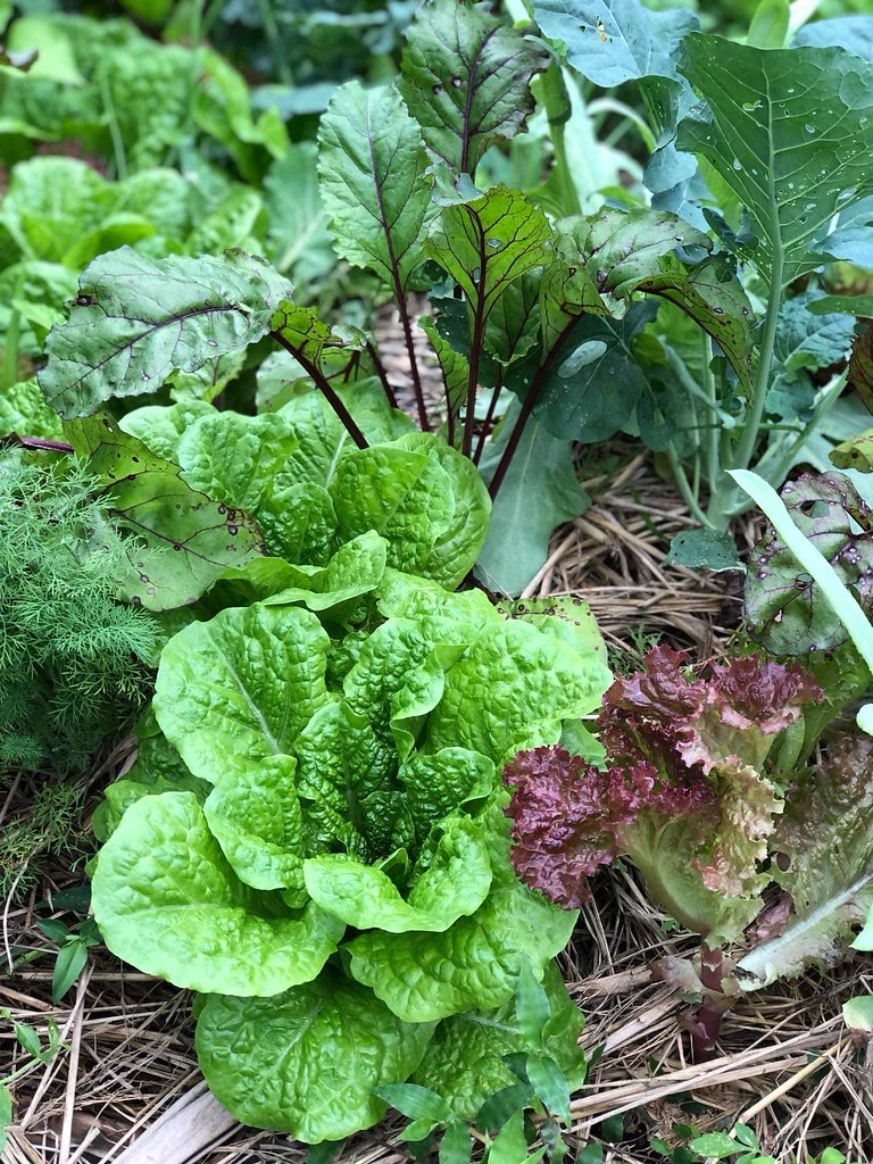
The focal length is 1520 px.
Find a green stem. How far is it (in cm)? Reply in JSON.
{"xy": [763, 365], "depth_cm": 78.6}
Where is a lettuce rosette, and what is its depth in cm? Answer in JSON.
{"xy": [344, 836], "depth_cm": 72.5}
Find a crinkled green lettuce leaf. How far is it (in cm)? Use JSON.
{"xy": [198, 908], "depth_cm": 66.8}
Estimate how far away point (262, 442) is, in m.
0.798
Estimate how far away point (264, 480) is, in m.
0.798
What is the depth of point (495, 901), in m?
0.678
